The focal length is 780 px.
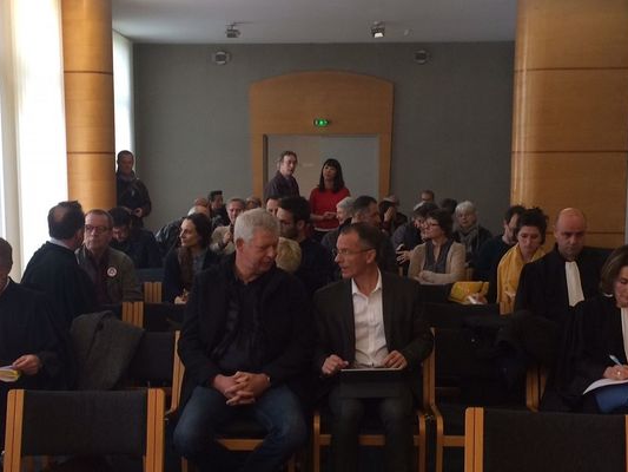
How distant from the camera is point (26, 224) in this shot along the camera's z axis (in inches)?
282

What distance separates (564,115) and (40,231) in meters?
5.27

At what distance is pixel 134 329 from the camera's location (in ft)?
12.9

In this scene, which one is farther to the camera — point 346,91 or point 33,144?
point 346,91

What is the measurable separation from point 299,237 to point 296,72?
28.0 feet

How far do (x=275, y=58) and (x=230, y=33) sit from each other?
1.97m

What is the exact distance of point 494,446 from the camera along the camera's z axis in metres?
2.51

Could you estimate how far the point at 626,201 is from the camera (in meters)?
7.81

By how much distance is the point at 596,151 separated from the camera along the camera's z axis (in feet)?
25.6

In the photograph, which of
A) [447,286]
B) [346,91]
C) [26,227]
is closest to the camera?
[447,286]

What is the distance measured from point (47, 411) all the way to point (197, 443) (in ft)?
2.70

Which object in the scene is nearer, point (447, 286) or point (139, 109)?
point (447, 286)

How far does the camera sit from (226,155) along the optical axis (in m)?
13.4

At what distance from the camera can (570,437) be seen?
2531mm

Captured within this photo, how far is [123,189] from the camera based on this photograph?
9.42 metres

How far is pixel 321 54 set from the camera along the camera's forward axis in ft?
43.4

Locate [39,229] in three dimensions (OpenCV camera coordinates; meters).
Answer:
(-2.63, -0.06, 7.49)

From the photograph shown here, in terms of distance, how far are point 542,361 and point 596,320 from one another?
1.12ft

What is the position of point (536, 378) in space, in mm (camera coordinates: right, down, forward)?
(1148, 732, 4030)

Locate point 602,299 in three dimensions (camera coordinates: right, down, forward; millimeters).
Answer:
(1411, 308, 3823)

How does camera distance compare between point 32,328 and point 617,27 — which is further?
point 617,27

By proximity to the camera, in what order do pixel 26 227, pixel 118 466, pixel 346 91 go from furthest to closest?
pixel 346 91, pixel 26 227, pixel 118 466

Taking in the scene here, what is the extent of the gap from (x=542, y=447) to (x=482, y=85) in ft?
36.9
